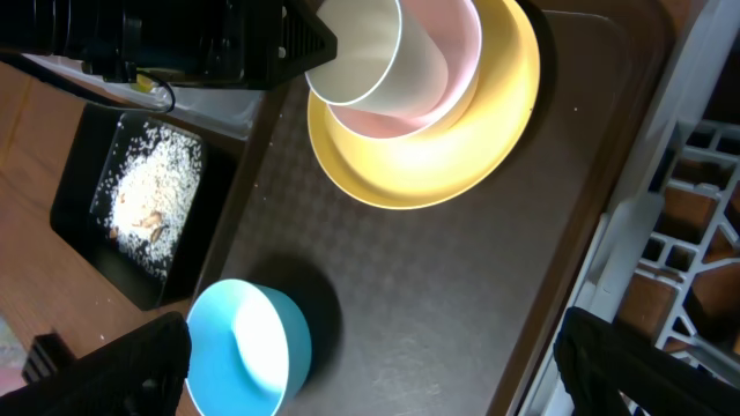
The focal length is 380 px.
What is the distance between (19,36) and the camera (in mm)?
132

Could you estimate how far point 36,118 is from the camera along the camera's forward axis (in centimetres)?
65.4

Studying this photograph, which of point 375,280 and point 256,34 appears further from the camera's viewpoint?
point 375,280

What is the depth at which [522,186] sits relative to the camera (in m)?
0.256

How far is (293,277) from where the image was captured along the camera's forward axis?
0.338 metres

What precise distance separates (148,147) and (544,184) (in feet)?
1.496

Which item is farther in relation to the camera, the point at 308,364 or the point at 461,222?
the point at 308,364

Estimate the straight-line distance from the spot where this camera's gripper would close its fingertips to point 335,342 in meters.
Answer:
0.229

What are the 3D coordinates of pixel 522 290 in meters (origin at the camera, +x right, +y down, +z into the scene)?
(0.102, 0.056, 0.247)

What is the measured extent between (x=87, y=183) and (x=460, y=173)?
0.511 metres

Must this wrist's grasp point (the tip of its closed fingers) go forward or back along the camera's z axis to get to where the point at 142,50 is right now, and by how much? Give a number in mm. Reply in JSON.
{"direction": "forward", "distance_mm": 62}

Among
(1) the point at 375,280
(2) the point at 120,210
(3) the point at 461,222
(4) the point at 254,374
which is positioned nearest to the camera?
(3) the point at 461,222

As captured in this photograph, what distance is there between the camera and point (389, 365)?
284 mm

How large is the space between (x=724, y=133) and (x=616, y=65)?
0.072 meters

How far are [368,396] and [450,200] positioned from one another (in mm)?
164

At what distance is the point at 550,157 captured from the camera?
25.0 centimetres

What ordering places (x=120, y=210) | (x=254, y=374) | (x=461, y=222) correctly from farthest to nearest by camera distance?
(x=120, y=210) > (x=254, y=374) > (x=461, y=222)

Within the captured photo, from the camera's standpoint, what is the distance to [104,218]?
0.498 metres

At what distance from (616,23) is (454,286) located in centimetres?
20.3

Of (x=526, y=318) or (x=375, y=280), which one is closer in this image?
(x=526, y=318)

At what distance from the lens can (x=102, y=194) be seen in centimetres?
50.9

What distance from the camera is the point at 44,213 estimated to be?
0.595 metres

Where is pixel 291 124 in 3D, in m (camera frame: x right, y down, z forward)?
(-0.072, -0.079, 0.362)

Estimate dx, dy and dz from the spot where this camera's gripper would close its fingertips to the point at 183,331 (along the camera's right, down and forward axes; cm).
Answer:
(-4.6, -0.4, -0.1)

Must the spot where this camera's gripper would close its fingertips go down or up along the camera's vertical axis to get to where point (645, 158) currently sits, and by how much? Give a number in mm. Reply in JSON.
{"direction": "up", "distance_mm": 55}

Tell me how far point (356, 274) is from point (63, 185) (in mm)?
445

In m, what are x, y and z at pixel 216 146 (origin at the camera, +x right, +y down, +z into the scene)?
(-0.159, -0.064, 0.397)
